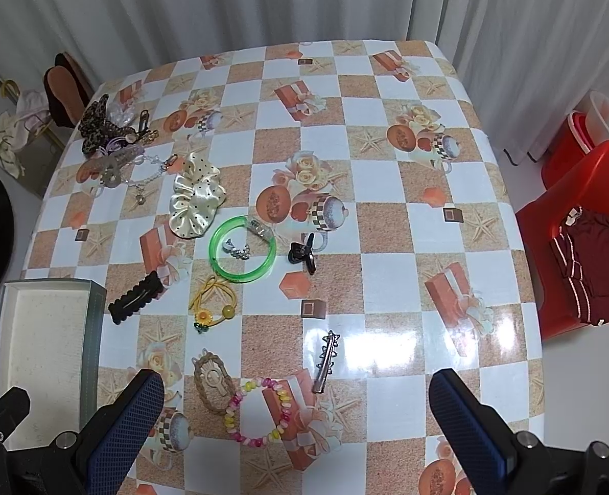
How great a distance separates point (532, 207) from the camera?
721mm

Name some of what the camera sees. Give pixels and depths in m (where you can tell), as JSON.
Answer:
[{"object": "black snap clip", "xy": [135, 297], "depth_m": 0.331}, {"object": "desk", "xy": [406, 262], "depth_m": 0.336}, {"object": "pastel bead bracelet", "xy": [260, 412]}, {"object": "green bangle", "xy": [242, 251]}, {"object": "yellow hair tie", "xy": [214, 305]}, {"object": "cream scrunchie", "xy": [196, 200], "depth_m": 0.342}]

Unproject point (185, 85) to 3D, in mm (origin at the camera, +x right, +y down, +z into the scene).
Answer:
(-214, -306, 500)

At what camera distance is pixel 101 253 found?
0.36 m

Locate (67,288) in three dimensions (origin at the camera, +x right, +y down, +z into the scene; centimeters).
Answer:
(-31.9, 4.5, 33.3)

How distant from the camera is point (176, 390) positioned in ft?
0.95

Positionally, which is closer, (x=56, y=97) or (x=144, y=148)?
(x=144, y=148)

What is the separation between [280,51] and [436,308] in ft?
1.72

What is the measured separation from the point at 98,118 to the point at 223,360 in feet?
1.53

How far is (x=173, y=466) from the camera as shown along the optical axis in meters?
0.26

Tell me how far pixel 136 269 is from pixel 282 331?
199 millimetres

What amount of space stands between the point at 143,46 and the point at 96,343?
0.85 m

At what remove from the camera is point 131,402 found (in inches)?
3.19

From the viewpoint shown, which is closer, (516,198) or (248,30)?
(248,30)

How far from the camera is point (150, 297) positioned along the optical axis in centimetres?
33.1

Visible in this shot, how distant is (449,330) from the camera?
0.989ft

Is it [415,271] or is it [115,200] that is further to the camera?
[115,200]

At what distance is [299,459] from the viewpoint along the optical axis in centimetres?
25.7
